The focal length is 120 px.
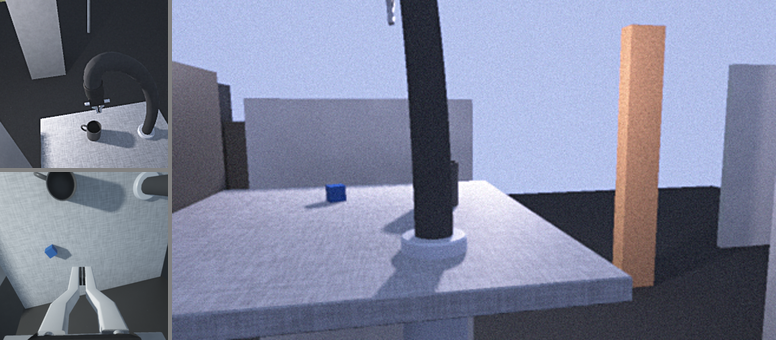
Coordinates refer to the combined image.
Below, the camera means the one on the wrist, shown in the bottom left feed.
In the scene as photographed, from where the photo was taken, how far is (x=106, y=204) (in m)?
0.444

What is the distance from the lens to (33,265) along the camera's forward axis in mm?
503

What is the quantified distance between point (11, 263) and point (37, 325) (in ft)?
0.937

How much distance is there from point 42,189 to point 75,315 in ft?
1.672

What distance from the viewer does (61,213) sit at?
428 mm

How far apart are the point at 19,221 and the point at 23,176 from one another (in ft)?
0.453

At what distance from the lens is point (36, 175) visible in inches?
12.06

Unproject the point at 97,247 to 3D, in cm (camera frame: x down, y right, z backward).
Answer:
(-3.7, 5.7, -52.0)

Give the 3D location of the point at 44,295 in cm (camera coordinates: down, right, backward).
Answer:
(19.3, -19.0, -59.0)

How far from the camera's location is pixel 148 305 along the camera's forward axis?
21.22 inches

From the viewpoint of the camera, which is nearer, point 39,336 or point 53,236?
point 39,336

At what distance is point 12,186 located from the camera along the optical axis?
36.6 cm

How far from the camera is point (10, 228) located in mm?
419

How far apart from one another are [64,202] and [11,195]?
0.538 ft

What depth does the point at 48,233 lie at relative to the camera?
1.484 ft
